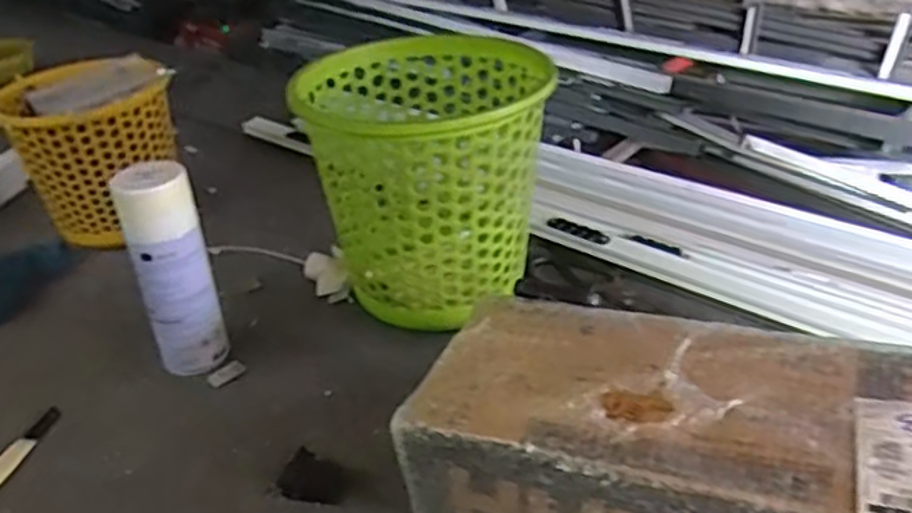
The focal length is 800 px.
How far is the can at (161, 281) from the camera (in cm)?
76.3
